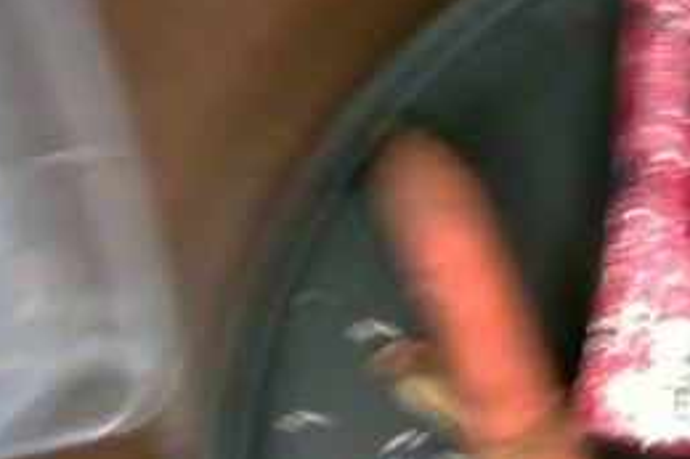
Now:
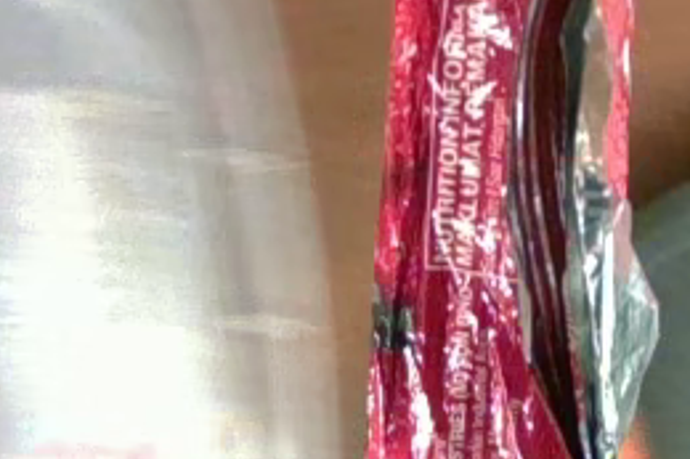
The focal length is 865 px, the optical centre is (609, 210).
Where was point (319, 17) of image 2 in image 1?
out of view
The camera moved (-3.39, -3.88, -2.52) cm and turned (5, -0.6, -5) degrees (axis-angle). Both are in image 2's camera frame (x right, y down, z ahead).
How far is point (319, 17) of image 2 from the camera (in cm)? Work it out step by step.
Match in image 1: out of view, so can't triangulate
Depth: about 23.1 cm
